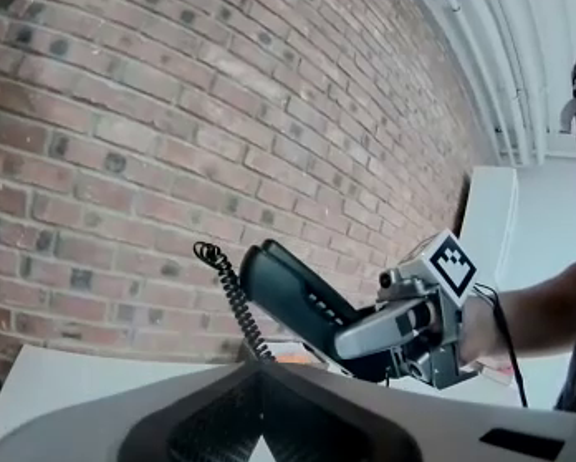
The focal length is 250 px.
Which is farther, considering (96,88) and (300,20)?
(300,20)

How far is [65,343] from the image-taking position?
36.9cm

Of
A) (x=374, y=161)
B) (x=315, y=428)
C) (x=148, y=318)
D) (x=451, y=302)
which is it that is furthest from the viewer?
(x=374, y=161)

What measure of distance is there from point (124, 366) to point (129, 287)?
179 mm

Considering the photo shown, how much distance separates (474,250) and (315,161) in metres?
1.223

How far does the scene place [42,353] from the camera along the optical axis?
1.060 ft

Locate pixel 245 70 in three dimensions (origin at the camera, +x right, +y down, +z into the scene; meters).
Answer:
(-0.091, -0.379, 0.526)

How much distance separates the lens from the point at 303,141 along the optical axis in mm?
659

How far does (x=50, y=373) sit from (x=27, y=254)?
228mm

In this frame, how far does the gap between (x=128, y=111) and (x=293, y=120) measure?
0.398 meters

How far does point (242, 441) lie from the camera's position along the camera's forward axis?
0.258 feet

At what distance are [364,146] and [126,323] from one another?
0.858 metres

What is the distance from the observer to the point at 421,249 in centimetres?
26.5

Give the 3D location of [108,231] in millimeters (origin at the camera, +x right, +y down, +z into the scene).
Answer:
(-343, -2, 408)

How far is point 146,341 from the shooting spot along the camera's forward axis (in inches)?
18.88

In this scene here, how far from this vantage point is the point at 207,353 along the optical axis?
22.80 inches

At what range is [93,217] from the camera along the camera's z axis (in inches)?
15.25

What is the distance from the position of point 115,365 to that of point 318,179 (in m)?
0.692

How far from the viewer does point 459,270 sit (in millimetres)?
234

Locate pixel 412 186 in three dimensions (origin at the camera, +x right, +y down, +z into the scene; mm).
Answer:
(553, -198, 1058)

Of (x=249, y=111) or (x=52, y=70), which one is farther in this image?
(x=249, y=111)

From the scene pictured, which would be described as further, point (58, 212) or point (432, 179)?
point (432, 179)

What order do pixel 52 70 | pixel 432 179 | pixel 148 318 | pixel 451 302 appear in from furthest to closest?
pixel 432 179 → pixel 148 318 → pixel 52 70 → pixel 451 302
